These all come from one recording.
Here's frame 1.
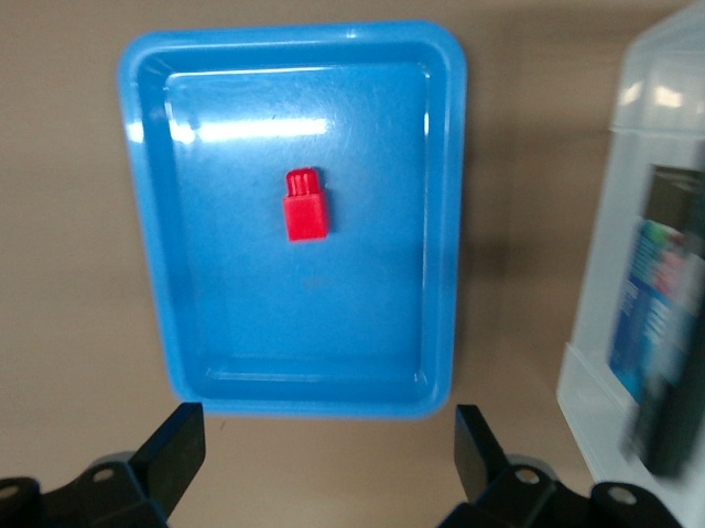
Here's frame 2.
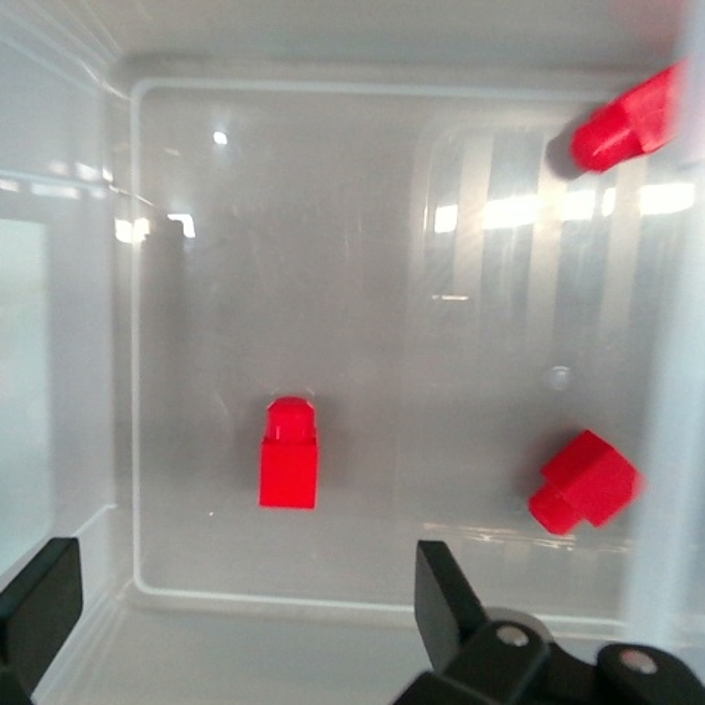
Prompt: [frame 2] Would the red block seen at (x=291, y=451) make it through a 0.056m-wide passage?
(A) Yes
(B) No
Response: (A)

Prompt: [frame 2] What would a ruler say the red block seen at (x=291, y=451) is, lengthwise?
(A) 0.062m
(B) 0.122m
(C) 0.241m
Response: (A)

